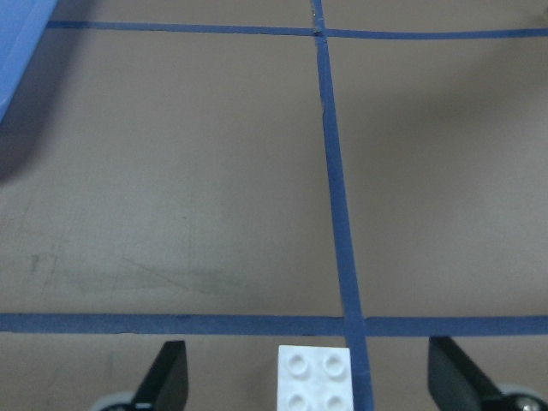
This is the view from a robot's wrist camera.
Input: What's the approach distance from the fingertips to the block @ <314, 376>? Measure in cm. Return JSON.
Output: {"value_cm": 1}
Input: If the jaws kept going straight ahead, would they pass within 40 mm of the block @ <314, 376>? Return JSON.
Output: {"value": true}
